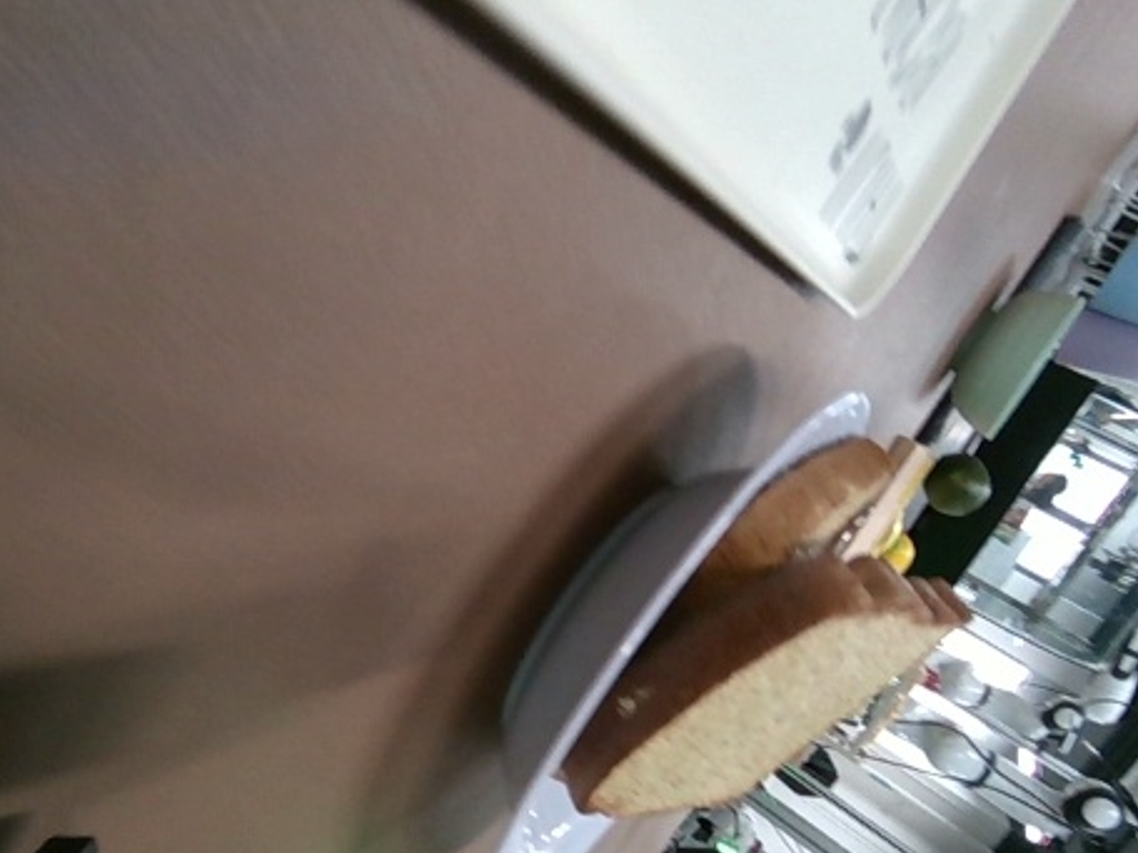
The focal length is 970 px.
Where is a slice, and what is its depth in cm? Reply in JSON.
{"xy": [719, 699], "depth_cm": 25.7}
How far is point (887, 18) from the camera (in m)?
0.232
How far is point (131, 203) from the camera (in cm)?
9.7
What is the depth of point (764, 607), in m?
0.250
